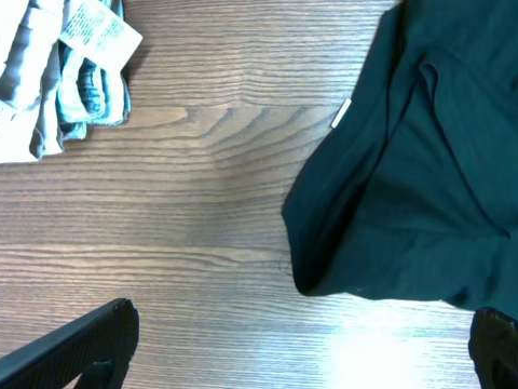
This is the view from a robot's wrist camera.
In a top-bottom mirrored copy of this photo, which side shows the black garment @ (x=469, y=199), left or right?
right

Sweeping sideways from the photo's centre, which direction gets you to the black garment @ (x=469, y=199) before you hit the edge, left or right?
right

